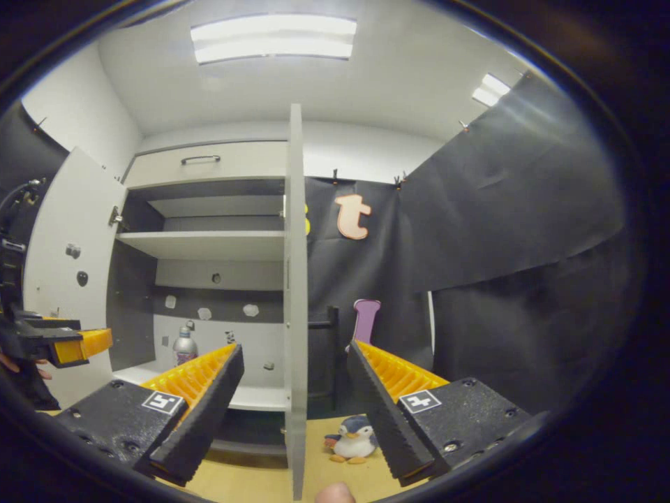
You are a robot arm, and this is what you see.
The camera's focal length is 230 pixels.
The Euclidean distance from the bottle at (184, 346) to the point at (221, 217) measures 51 centimeters.
The Euclidean distance from the point at (261, 123) to the point at (465, 301) measures 201 centimeters.
The Euclidean distance from the point at (335, 199) to the point at (400, 204) measures 41 centimeters.
The Euclidean distance from the point at (166, 300) to the point at (452, 230) measures 120 centimeters.
The depth of the bottle at (184, 346) is 40 centimeters.
The z-distance from the camera to the point at (335, 199) is 123 centimeters.
The estimated depth of the point at (465, 301) from the camera is 81 centimeters.
Depth comparison of the point at (166, 300) and the point at (400, 204): the farther is the point at (400, 204).
